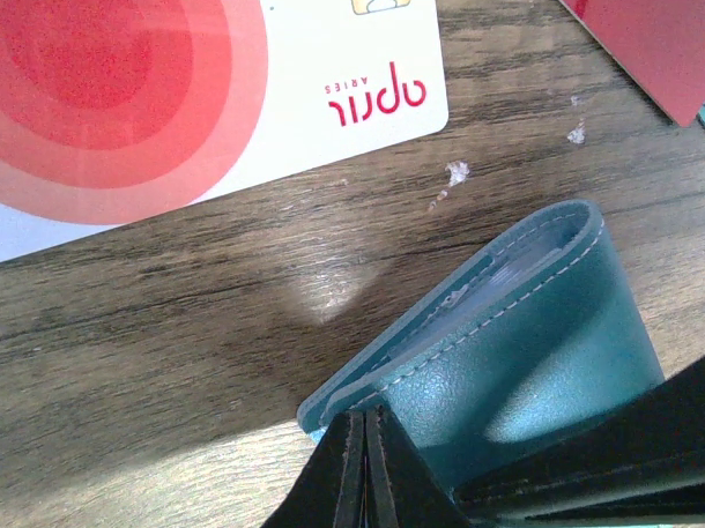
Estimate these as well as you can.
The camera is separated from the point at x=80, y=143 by 7.1 cm.
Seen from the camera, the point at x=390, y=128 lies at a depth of 8.8 cm.
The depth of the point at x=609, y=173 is 11.2 cm.
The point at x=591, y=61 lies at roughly 10.0 cm from the camera.
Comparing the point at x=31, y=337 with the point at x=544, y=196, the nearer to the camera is the point at x=31, y=337.
